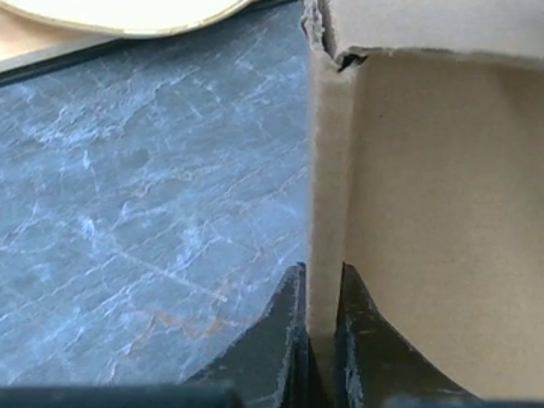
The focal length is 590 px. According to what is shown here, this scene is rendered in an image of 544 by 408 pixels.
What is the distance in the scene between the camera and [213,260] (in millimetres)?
274

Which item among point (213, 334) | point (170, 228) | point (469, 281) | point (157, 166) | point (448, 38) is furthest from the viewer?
point (157, 166)

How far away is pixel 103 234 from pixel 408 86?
0.611 feet

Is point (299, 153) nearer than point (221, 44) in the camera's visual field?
Yes

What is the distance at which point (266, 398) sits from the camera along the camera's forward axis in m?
0.07

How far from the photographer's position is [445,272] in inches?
6.20

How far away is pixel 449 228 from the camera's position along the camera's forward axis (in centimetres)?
15.5

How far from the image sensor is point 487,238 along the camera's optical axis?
155mm

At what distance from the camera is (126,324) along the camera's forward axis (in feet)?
0.85

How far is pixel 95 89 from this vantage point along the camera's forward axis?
1.126 ft

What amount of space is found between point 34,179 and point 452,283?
0.23 m

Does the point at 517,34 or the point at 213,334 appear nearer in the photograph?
the point at 517,34

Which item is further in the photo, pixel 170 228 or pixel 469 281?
pixel 170 228

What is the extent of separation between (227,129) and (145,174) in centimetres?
4.9

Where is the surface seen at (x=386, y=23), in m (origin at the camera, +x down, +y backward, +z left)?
(-0.027, -0.088, -0.017)

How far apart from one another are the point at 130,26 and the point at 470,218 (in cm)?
22.8

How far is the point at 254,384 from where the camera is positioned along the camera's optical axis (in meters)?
0.08

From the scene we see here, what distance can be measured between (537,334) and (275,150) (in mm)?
177

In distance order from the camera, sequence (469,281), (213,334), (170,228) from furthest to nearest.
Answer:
(170,228), (213,334), (469,281)

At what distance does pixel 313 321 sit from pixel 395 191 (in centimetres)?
6.3

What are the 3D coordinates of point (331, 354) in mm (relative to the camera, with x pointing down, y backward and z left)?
(24, -95, -10)

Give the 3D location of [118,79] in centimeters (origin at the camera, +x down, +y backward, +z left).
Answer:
(-7.1, -34.8, 8.6)

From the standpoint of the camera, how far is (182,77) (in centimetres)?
34.5
